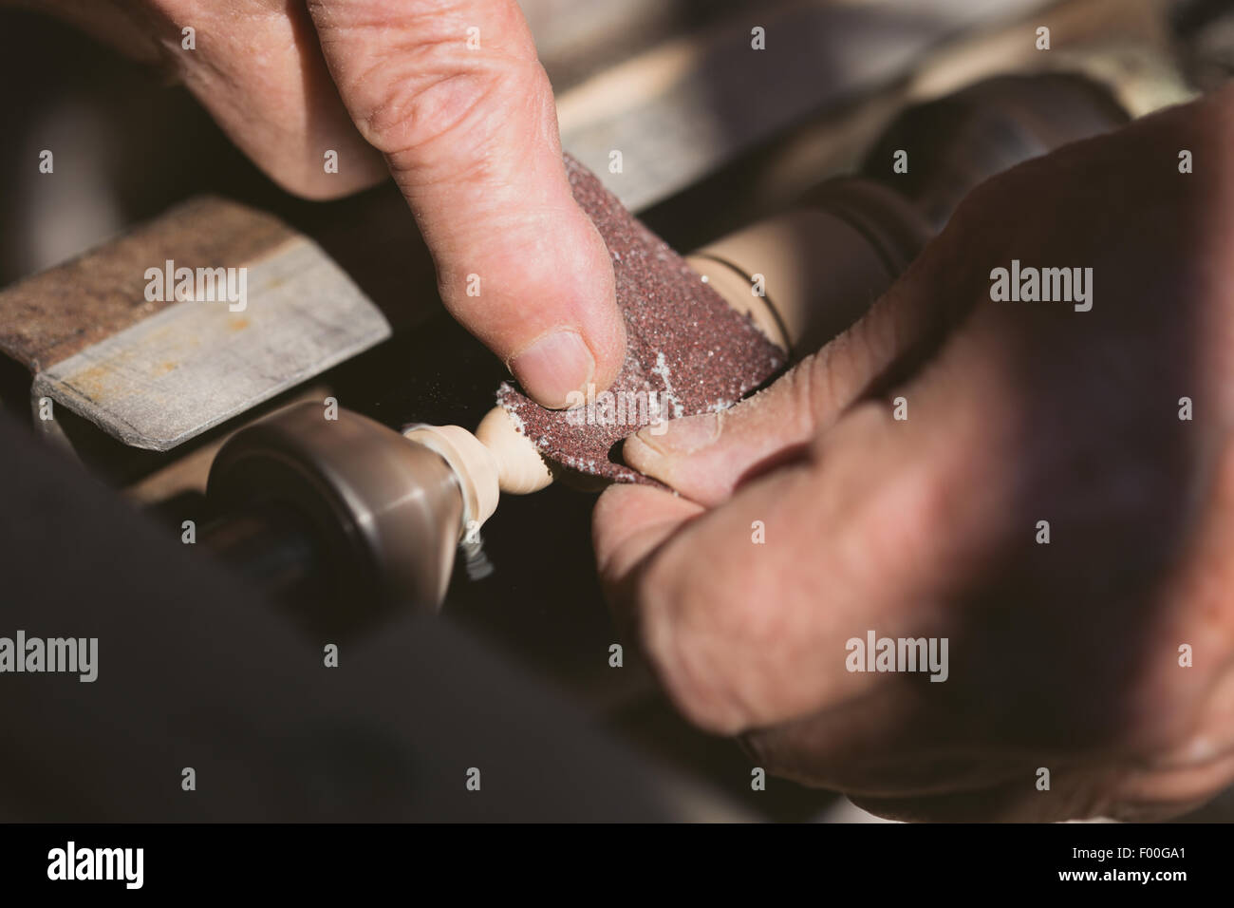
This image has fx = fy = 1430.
1. Does the surface at (1037,336) appear deeper in the image than the brown sandpaper? Answer yes or no.
no
2. delta depth the surface at (67,55) vs the surface at (69,380) (centimetres)?
The surface at (67,55) sits deeper in the scene than the surface at (69,380), by 9.9cm.
3. Check whether the distance from the camera to the turned wooden spindle is below 40cm. Answer yes or no.
yes
4. Distance from the brown sandpaper near (658,349) to the turned wooden spindle near (737,267) (centimetres)?
A string stretched from the turned wooden spindle near (737,267) to the brown sandpaper near (658,349) would measure 3.0cm.
5. What's the range from the camera to the surface at (536,382) (centimetres)?
The camera is separated from the surface at (536,382) by 17.9cm.
6. How far apart, point to point, are the surface at (69,380) and the surface at (1037,336) (centimetres)?
Straight-line distance, the surface at (69,380) to the surface at (1037,336): 12.2cm.
